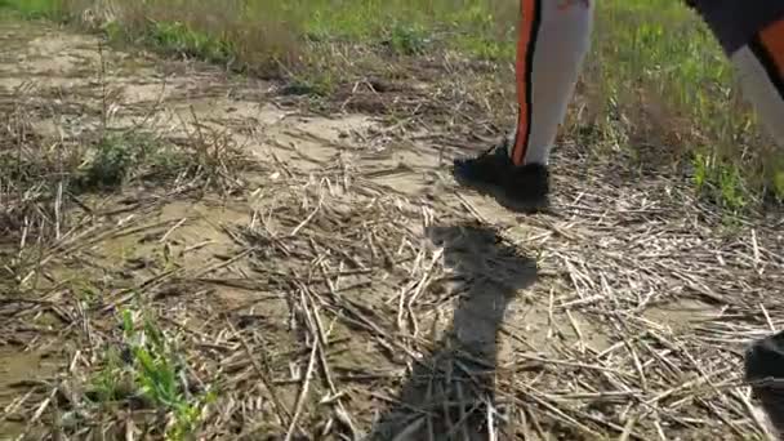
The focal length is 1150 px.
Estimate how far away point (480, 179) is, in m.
3.110
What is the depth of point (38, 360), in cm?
243.6
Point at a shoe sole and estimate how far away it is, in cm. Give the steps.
Position in the image: (502, 196)
Opposite edges: (453, 176), (544, 210)
Span in pixels = √((544 - 453)² + (210 - 176)²) = 97 px
Actual span ≈ 26.0 cm
Distance from the camera = focal length · actual span / span in pixels = 1150 · 26.0 / 97 = 308.2 cm
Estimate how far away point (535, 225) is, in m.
3.128
